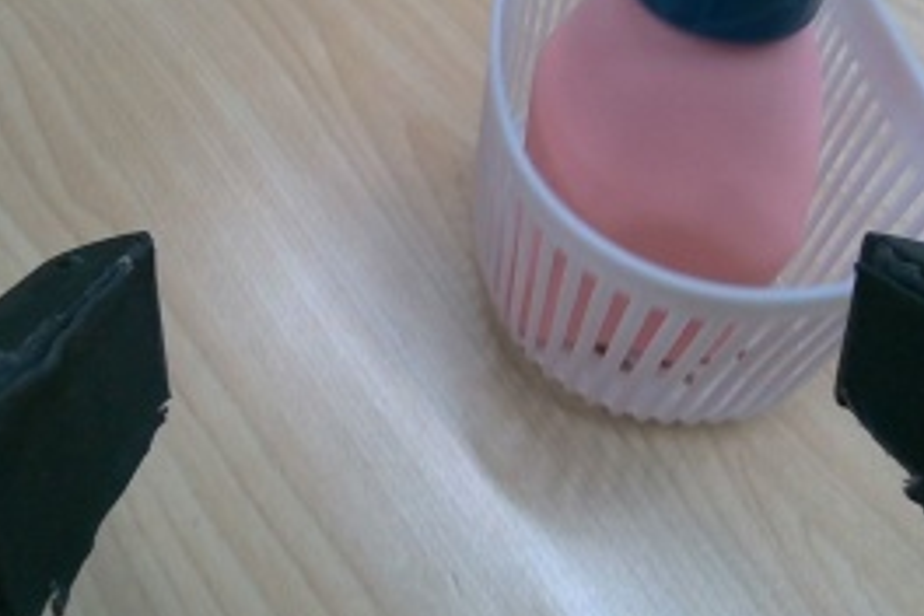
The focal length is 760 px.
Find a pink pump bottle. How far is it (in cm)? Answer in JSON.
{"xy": [673, 117], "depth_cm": 14.9}
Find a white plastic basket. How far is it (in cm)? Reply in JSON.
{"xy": [708, 351], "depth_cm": 16.1}
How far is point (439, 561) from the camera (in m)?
0.195
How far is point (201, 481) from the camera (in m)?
0.206
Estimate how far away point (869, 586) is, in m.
0.193
